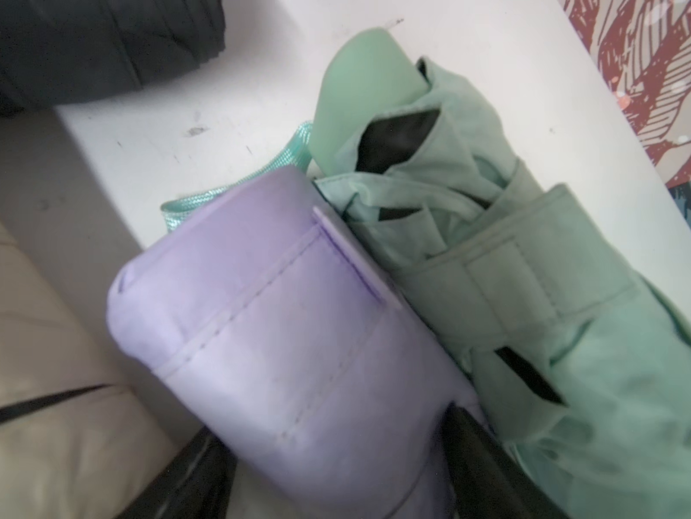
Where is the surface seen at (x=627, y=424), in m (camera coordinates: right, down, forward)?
(0.067, 0.036, 0.071)

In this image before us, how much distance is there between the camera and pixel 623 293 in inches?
2.91

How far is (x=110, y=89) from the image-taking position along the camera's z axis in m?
0.082

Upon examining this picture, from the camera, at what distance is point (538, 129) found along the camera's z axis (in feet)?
0.602

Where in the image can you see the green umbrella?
[528, 270]

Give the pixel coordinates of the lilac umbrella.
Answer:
[281,324]

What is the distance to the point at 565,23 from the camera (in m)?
0.214

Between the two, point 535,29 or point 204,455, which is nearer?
point 204,455

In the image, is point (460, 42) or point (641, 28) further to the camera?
point (641, 28)

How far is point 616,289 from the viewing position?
0.073 m

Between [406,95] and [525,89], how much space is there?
0.157m

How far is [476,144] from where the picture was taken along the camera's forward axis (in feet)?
0.257

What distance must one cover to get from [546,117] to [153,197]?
0.736 ft

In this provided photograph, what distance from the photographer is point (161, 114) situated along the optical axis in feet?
0.343

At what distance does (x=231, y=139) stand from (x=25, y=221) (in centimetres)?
6.8

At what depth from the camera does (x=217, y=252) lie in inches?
2.36

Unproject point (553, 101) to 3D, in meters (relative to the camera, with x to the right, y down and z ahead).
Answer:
(0.137, -0.097, 0.194)

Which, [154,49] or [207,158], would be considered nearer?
[154,49]

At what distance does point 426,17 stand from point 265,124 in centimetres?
11.7
